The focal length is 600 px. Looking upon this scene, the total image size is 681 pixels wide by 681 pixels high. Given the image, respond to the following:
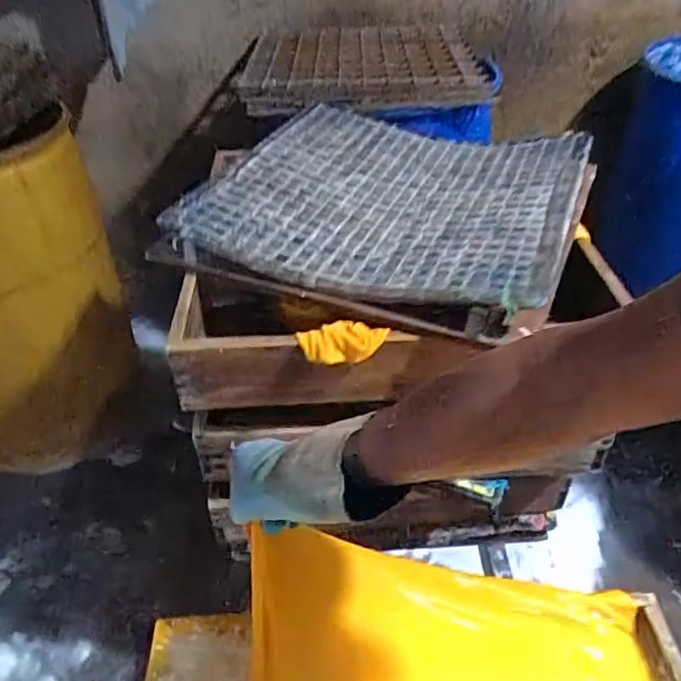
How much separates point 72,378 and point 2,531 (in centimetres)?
40.2

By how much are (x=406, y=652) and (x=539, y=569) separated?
0.960m

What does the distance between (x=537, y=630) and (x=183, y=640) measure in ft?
1.245

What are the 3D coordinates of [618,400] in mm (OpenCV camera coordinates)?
(182, 39, 396)

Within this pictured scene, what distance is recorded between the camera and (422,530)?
0.960 m

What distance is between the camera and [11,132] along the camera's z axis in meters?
1.143

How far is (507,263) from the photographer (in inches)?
27.34

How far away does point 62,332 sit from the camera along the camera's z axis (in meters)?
1.439

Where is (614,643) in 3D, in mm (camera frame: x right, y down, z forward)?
(292, 322, 642)

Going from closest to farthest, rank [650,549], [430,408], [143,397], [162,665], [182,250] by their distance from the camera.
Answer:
[430,408]
[162,665]
[182,250]
[650,549]
[143,397]

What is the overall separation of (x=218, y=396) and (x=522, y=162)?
58.1 centimetres

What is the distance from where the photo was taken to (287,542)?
2.103ft

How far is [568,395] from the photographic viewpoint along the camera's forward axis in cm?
41.8

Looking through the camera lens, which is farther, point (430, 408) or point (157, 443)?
point (157, 443)

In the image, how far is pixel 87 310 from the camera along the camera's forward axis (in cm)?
145.2

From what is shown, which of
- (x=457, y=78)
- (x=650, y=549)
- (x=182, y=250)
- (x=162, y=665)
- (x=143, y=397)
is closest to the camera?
(x=162, y=665)

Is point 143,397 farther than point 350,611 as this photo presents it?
Yes

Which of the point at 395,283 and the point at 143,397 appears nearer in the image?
the point at 395,283

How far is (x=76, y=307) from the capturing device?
1.414 metres

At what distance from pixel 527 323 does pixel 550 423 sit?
234 mm

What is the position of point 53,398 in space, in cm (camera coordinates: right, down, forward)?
(-73.0, 14.8, 153.5)

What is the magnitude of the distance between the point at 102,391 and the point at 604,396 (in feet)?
4.667

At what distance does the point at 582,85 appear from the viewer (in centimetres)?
187.9
